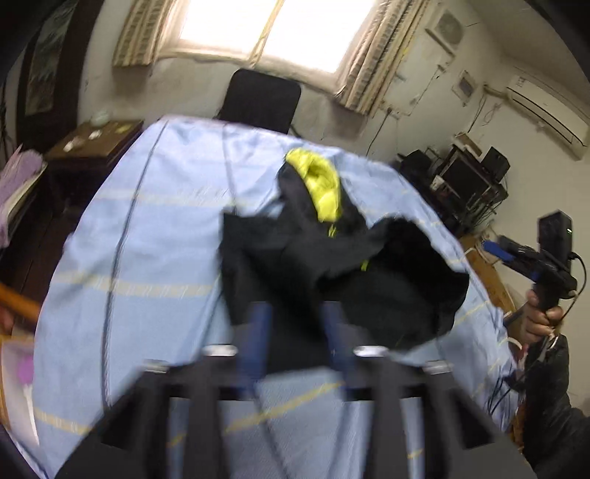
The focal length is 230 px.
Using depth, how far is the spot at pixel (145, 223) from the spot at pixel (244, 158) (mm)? About 278 mm apart.
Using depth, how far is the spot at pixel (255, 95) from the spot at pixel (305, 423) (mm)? About 1379 mm apart.
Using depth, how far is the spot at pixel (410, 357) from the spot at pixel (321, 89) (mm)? About 1420 mm apart.
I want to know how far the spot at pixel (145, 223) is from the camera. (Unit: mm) 251 mm.
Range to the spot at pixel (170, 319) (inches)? I'd estimate 7.6 in.
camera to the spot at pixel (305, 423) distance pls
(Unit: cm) I'd say 17.1 cm.
